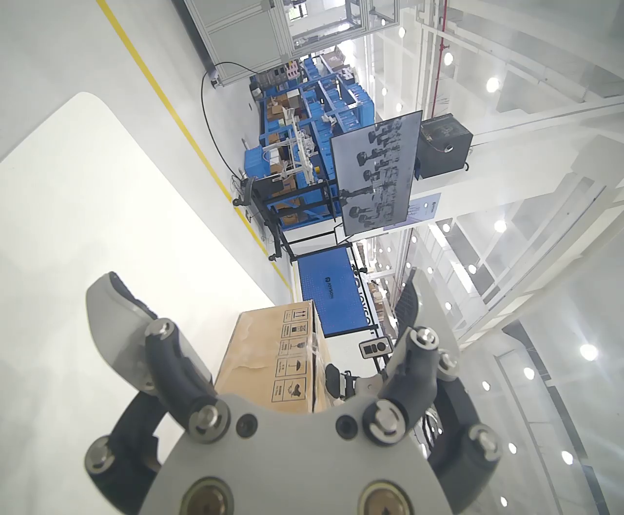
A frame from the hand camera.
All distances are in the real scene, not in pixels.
Checking: how far is pixel x=331, y=150 from pixel x=294, y=206? A rough figure will do. 1.1 meters
Depth comparison between pixel x=526, y=476 and pixel x=294, y=206: which is farther? pixel x=526, y=476
What's the depth to pixel x=232, y=228? A rough figure will do. 2.1 meters
How far back from the lens is pixel x=476, y=269? A rough figure will do. 5.0 meters
What depth does the camera see pixel x=326, y=212 at? A rough figure will do. 3.5 meters
